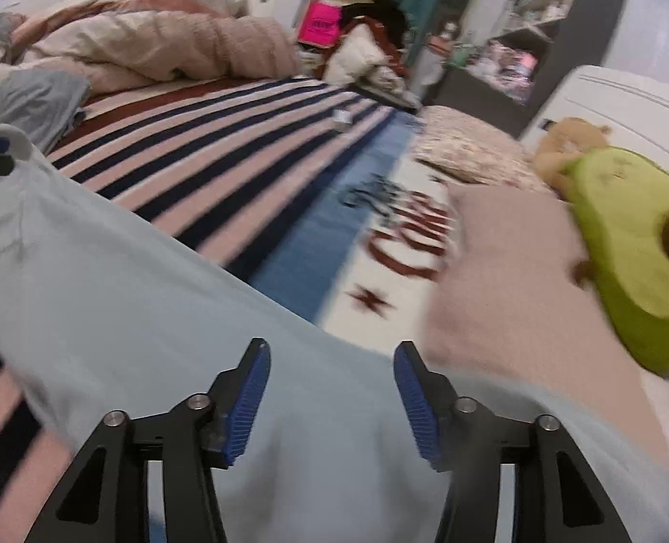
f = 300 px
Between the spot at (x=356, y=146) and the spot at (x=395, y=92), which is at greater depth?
the spot at (x=395, y=92)

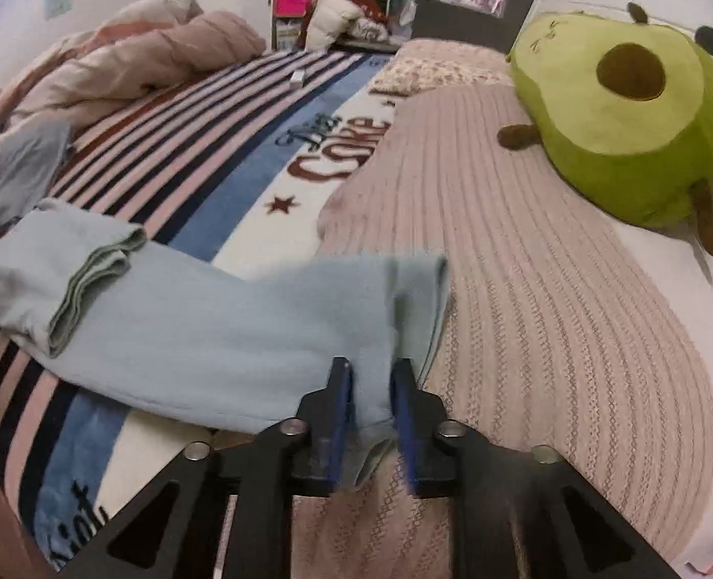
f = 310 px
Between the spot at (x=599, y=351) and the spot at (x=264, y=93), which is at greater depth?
the spot at (x=264, y=93)

